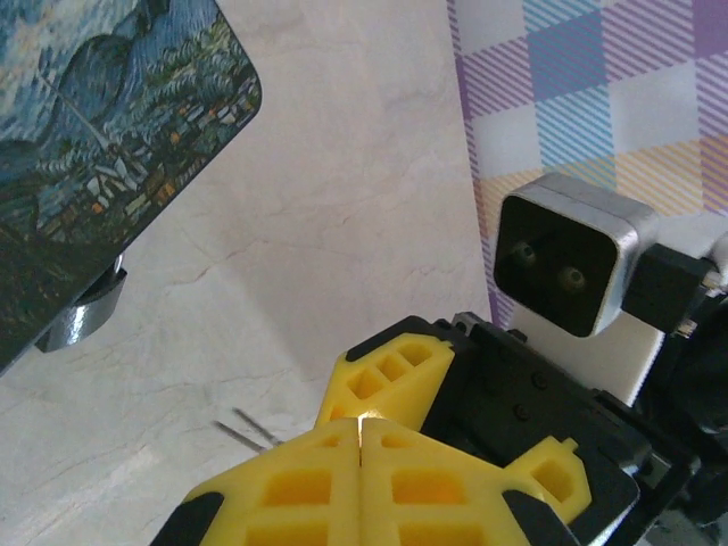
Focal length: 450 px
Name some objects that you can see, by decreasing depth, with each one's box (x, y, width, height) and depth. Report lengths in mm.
1. checkered cloth: [448, 0, 280, 323], 542 mm
2. thin metal tweezers: [213, 408, 69, 46], 274 mm
3. painted mouse pad: [0, 0, 262, 372], 128 mm

